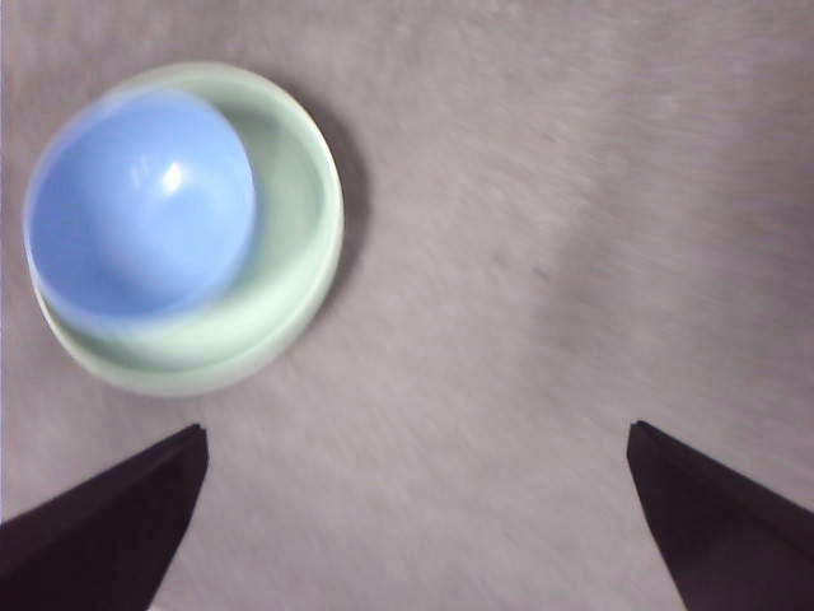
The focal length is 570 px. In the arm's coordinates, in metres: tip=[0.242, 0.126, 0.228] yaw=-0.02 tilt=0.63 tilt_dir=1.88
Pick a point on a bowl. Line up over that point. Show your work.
Bowl: pixel (140, 205)
Where the gripper would land: (501, 437)
Gap right in the image ≈ -0.214 m
Gap up in the image ≈ 0.138 m
Image right, in the arm's axes = (cos(yaw), sin(yaw)) = (cos(-0.02), sin(-0.02)) = (1.000, -0.020)
Image up, in the arm's axes = (-sin(yaw), cos(yaw)) = (0.020, 1.000)
Move = gap right * image right + gap up * image up = -0.214 * (1.000, -0.020) + 0.138 * (0.020, 1.000) = (-0.211, 0.142) m
New position = tip + move = (0.242, 0.126) + (-0.211, 0.142) = (0.031, 0.268) m
Length of the move = sqrt((-0.211)^2 + 0.142^2) = 0.254 m
Lined up to begin with (within 0.02 m)? 0.254 >= 0.02, so no
